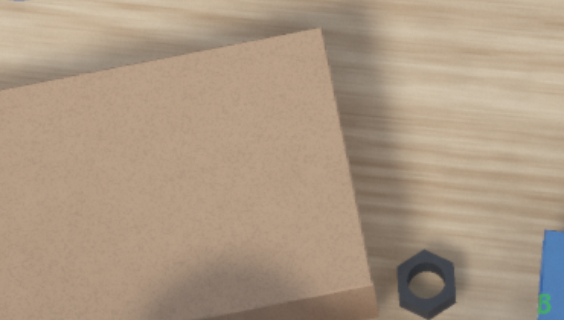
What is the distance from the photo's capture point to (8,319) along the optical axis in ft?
2.253

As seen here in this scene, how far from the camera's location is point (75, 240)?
697mm

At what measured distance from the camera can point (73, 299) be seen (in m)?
0.687

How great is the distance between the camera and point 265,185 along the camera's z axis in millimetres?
697

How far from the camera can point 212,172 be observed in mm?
702

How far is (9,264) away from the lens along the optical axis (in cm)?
69.6
